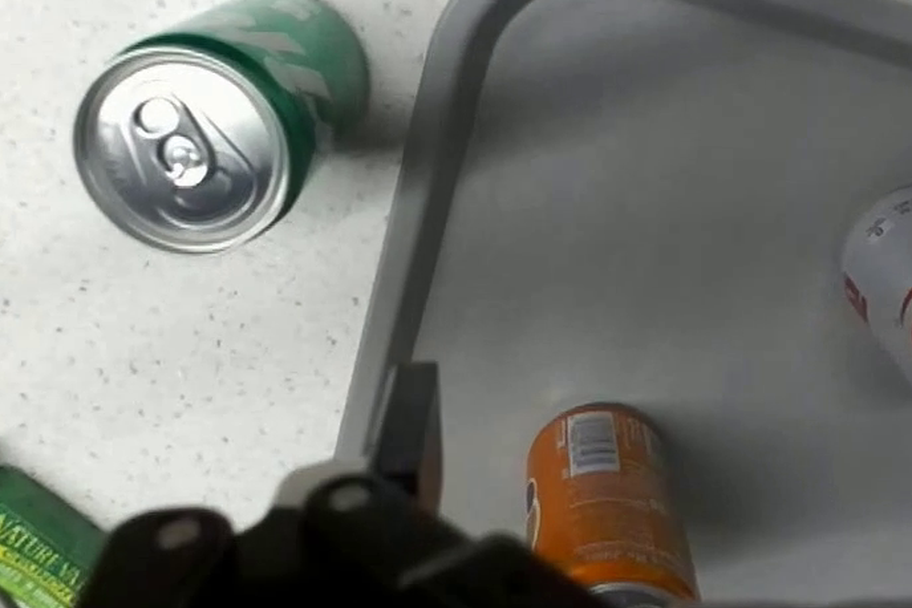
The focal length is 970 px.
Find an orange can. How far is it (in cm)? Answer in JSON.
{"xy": [606, 490], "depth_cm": 34.2}
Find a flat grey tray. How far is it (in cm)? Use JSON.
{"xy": [668, 85], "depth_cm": 33.7}
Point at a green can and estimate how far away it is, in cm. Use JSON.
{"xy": [305, 59], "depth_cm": 26.8}
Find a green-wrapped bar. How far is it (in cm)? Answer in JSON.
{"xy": [11, 535], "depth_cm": 38.6}
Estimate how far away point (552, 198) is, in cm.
35.6
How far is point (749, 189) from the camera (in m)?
0.354
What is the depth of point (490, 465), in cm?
40.4
